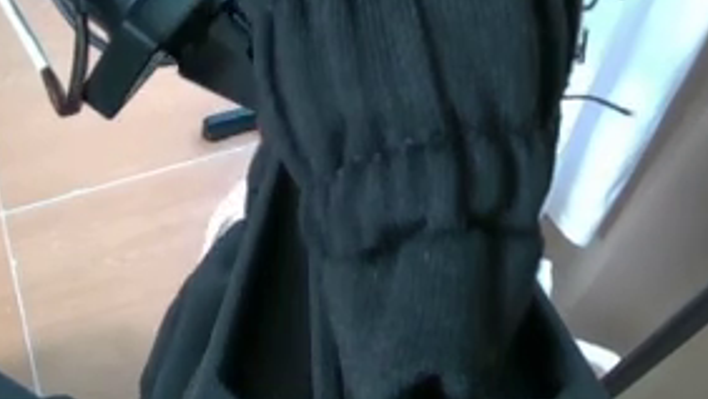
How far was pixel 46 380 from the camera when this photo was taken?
48.31 inches

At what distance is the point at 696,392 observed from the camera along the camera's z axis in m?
1.06

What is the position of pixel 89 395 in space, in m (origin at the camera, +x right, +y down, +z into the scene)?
(-0.408, 0.302, 1.225)

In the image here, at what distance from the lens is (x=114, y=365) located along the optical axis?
4.107 feet

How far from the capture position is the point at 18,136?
143.2 centimetres

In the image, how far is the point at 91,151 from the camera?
1436mm

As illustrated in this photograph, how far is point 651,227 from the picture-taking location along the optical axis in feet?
3.42

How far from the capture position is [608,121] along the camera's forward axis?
884mm

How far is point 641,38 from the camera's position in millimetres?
779

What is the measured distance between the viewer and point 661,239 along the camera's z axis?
1.02 metres
